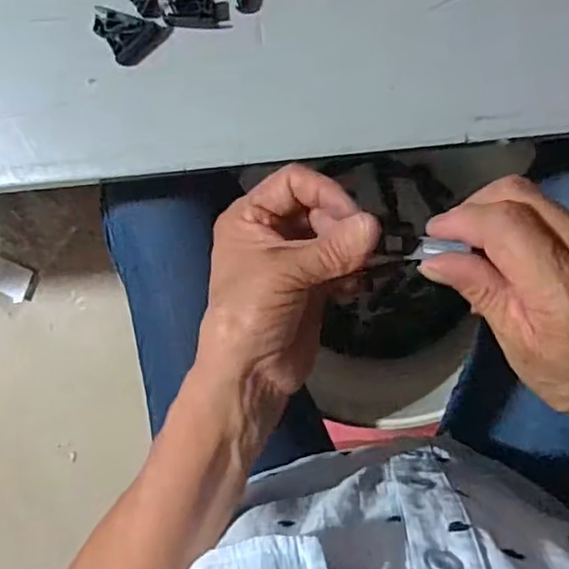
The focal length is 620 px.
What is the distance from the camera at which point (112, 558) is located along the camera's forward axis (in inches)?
12.04

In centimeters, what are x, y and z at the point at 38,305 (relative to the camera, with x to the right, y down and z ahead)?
(-38.3, 3.2, 94.6)

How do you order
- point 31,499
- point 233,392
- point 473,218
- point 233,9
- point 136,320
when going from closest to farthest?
point 473,218 < point 233,392 < point 233,9 < point 136,320 < point 31,499

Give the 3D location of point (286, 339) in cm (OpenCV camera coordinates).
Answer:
(0.1, 2.5, 29.0)

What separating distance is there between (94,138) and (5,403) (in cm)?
77.4

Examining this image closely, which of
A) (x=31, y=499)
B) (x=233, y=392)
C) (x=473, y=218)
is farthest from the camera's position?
(x=31, y=499)

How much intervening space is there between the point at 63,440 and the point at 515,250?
2.926 ft

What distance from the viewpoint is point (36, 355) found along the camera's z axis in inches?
37.96

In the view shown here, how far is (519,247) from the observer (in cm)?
24.7

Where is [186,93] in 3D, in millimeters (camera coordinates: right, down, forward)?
(-56, -108, 347)

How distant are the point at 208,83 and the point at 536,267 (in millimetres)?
203

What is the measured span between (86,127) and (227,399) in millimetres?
182

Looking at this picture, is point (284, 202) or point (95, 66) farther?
point (95, 66)

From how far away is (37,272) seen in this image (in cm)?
92.6

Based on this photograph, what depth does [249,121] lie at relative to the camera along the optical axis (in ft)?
1.142

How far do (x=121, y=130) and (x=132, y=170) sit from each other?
0.024 metres

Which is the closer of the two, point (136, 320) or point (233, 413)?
point (233, 413)

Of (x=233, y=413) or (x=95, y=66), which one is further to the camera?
(x=95, y=66)

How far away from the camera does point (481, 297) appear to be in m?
0.274

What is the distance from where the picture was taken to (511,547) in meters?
0.254

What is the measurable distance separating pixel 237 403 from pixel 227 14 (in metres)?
0.214

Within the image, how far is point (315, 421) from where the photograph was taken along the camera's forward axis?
0.529 m

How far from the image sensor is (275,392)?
297 mm
